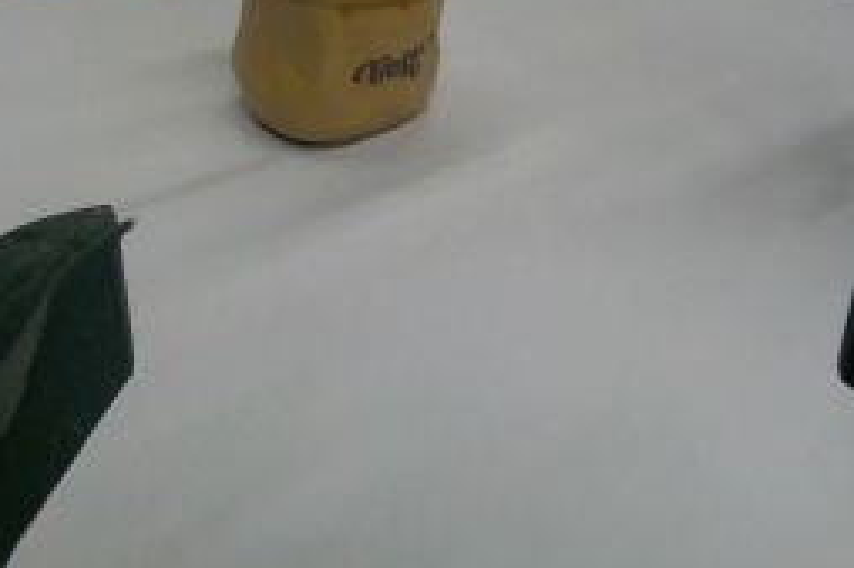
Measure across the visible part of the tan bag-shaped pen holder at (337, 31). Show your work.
Actual size ≈ 7.5 cm
Edges: (242, 4), (439, 27)
Apparent size = √((439 - 242)² + (27 - 4)²) = 198 px
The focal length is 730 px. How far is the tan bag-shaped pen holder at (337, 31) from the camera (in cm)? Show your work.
Distance = focal length · actual size / apparent size = 730 · 7.5 / 198 = 27.7 cm
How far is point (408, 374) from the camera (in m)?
0.205
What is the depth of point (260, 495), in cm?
17.2
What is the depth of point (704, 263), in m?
0.257
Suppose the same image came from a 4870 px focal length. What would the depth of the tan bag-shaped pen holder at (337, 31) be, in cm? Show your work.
Distance = focal length · actual size / apparent size = 4870 · 7.5 / 198 = 184.5 cm
